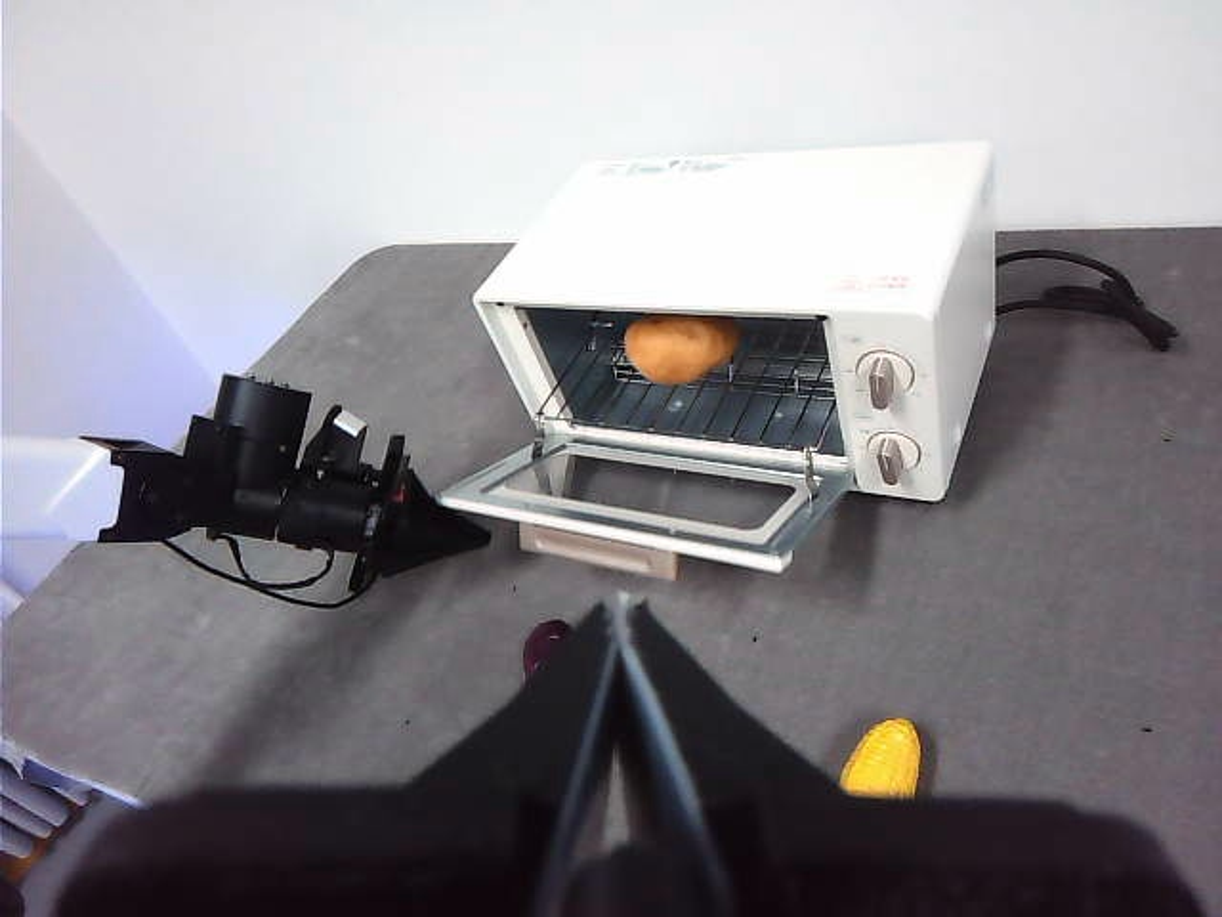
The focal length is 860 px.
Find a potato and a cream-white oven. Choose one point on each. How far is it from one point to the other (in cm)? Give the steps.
Potato: pixel (682, 344), depth ≈ 65.6 cm
Cream-white oven: pixel (764, 213), depth ≈ 64.7 cm
Offset in the image plane ≈ 11.5 cm
Depth offset = 65.6 - 64.7 = 0.9 cm
Straight-line distance = √(offset in the image plane² + depth offset²) = √(11.5² + 0.9²) = 11.5 cm
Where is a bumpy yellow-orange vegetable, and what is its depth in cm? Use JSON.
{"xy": [883, 759], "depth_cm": 50.8}
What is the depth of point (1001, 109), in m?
0.792
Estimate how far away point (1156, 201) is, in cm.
80.7
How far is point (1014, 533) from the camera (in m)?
0.633
